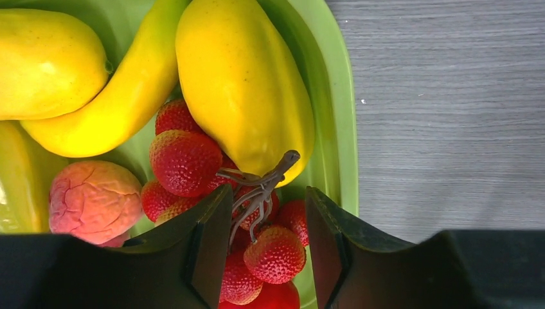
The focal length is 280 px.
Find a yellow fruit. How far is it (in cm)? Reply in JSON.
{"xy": [241, 80], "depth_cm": 12.9}
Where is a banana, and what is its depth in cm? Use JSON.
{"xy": [80, 134], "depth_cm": 18.2}
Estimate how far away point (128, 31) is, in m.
0.167
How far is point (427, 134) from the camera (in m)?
0.194
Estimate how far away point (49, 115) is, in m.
0.170
